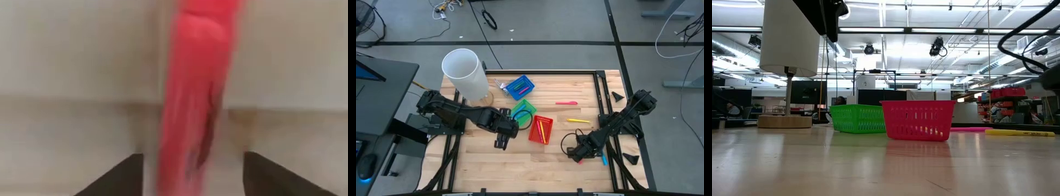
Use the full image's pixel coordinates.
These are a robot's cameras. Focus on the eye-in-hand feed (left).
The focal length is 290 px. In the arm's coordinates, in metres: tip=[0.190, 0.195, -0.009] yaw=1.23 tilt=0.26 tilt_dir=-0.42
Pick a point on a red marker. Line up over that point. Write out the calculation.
Red marker: at (193, 113)
Going straight down, the gripper lands at: (195, 164)
Gap right in the image ≈ -0.002 m
Gap up in the image ≈ 0.025 m
Image right, in the arm's axes = (cos(yaw), sin(yaw)) = (cos(1.23), sin(1.23)) = (0.334, 0.942)
Image up, in the arm's axes = (-sin(yaw), cos(yaw)) = (-0.942, 0.334)
Move = gap right * image right + gap up * image up = -0.002 * (0.334, 0.942) + 0.025 * (-0.942, 0.334) = (-0.024, 0.006) m
Target = tip + move = (0.190, 0.195) + (-0.024, 0.006) = (0.166, 0.201) m
Length of the move = sqrt((-0.024)^2 + 0.006^2) = 0.025 m
Lined up to begin with (within 0.02 m)? 0.025 >= 0.02, so no
